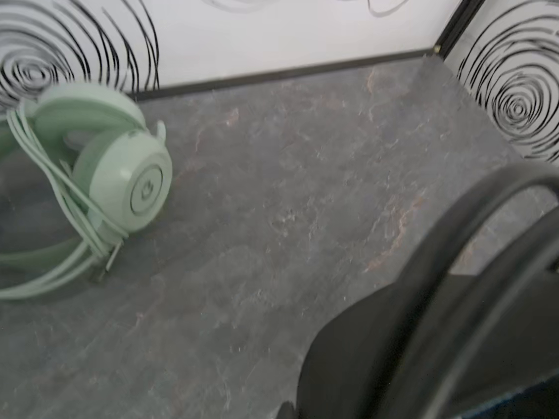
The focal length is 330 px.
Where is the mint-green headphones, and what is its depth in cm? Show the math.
Pixel: (110, 181)
Endpoints: (0, 114), (69, 281)
Span in pixels = sqrt((69 - 0)^2 + (281 - 114)^2) = 181 px
True span ≈ 17.3 cm
Depth = focal length * true span / span in pixels = 330 * 17.3 / 181 = 31.5 cm
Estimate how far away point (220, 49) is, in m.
0.507
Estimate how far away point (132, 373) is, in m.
0.315
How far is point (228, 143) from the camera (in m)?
0.463
